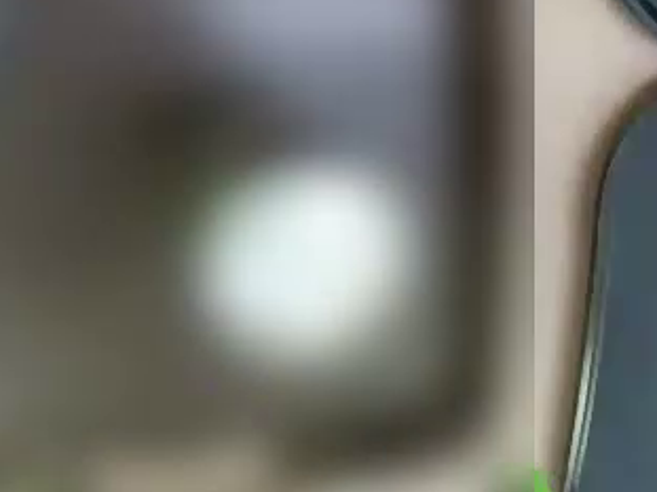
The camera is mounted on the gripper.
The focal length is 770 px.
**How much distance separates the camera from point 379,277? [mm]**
322 mm

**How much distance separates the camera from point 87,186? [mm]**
285 mm

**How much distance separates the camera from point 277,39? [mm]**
280 mm

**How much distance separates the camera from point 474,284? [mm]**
331 mm

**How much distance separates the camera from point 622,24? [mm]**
307 mm

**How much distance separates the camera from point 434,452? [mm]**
360 mm

